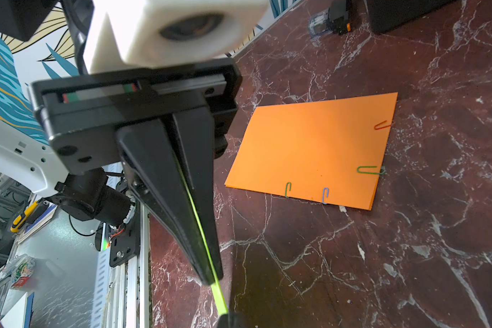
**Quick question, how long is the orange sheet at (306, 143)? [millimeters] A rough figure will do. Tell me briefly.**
Estimated 208 mm.

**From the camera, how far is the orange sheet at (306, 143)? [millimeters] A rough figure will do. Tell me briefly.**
339 mm from the camera.

